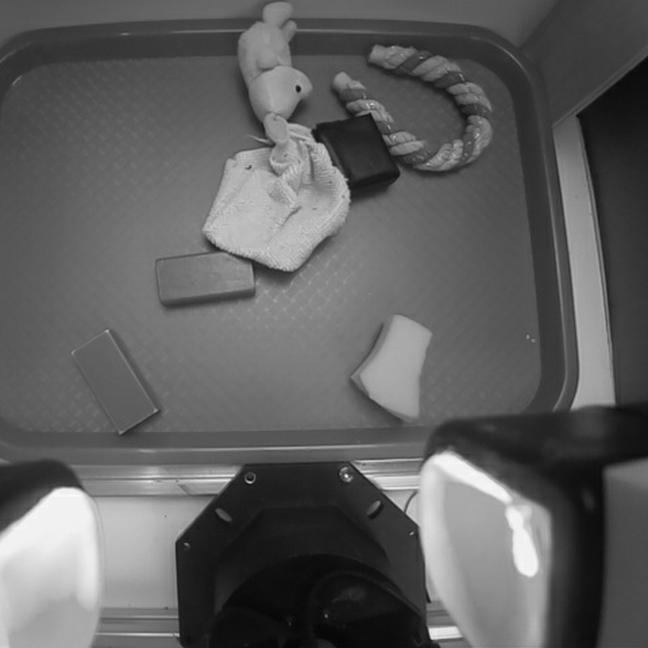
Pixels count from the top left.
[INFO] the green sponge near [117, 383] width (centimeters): 3
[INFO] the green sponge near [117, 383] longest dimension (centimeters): 6
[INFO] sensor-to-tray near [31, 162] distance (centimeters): 30
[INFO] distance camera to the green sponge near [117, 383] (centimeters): 27
